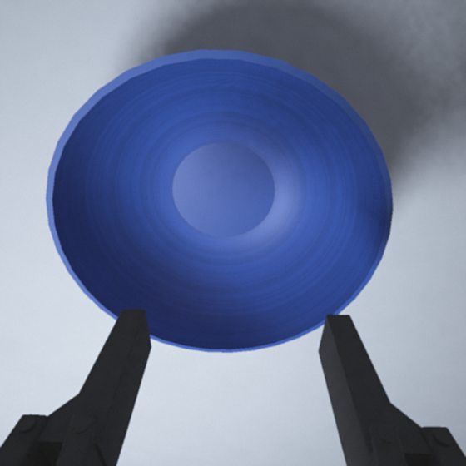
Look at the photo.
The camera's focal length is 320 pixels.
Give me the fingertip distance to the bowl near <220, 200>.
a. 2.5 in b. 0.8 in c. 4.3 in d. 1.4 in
c. 4.3 in
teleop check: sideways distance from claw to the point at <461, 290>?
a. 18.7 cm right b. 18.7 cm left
a. 18.7 cm right
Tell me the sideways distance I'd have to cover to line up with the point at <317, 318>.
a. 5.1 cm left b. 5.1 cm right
b. 5.1 cm right
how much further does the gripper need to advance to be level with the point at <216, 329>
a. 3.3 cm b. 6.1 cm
b. 6.1 cm
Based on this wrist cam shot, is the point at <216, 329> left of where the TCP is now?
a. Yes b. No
a. Yes
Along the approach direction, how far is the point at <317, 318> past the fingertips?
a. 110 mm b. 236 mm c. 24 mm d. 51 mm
d. 51 mm
